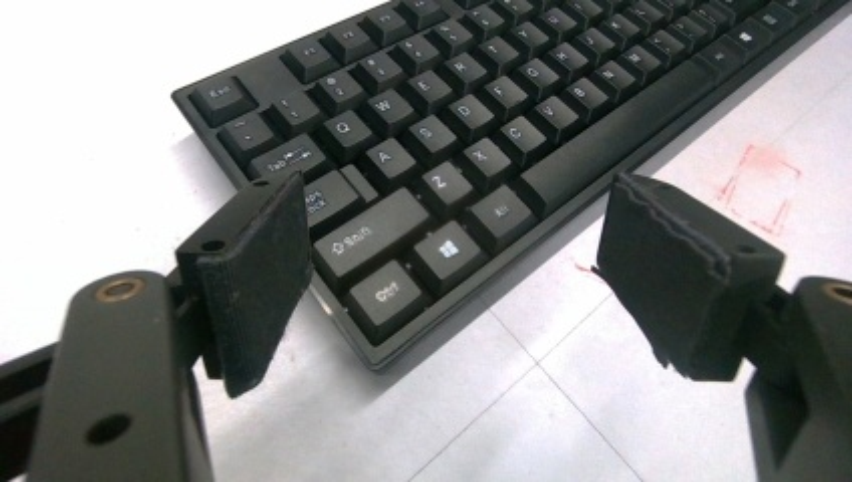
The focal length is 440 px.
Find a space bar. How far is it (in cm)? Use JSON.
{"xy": [577, 163], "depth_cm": 15.9}
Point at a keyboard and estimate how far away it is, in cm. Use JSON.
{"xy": [457, 115], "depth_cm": 16.2}
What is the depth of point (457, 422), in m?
0.129
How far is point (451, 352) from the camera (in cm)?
13.9
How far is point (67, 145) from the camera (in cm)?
16.3
